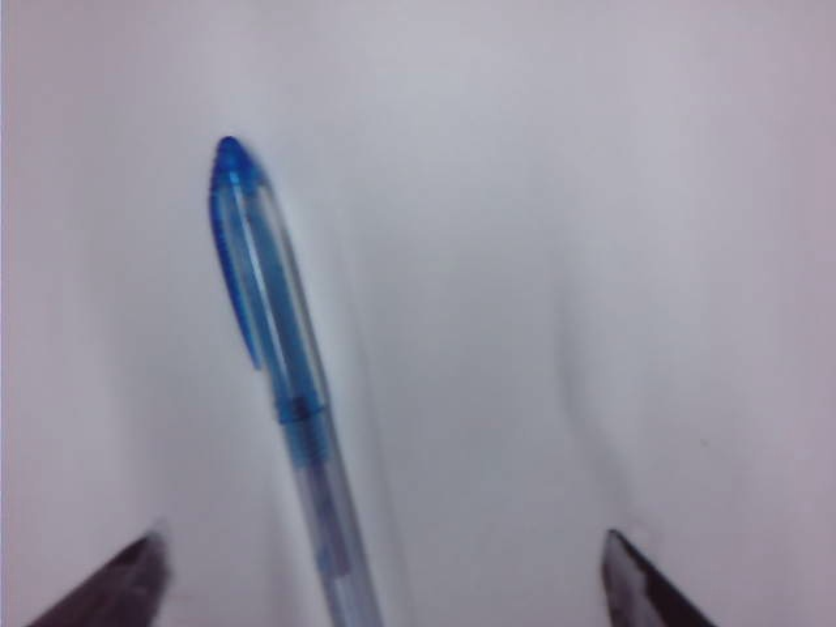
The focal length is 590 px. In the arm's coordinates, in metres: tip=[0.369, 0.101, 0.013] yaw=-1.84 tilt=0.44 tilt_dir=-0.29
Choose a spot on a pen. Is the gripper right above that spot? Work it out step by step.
Pen: pixel (268, 301)
Going straight down, the gripper lands at: (392, 430)
Error right in the image ~ -0.030 m
Error up in the image ~ 0.033 m
Image right, in the arm's axes = (cos(yaw), sin(yaw)) = (cos(-1.84), sin(-1.84)) = (-0.266, -0.964)
Image up, in the arm's axes = (-sin(yaw), cos(yaw)) = (0.964, -0.266)
Move = error right * image right + error up * image up = -0.030 * (-0.266, -0.964) + 0.033 * (0.964, -0.266) = (0.040, 0.020) m
New position = tip + move = (0.369, 0.101) + (0.040, 0.020) = (0.409, 0.121) m
Length of the move = sqrt(0.040**2 + 0.020**2) = 0.045 m
Lined up (within 0.02 m)? 0.045 >= 0.02, so no
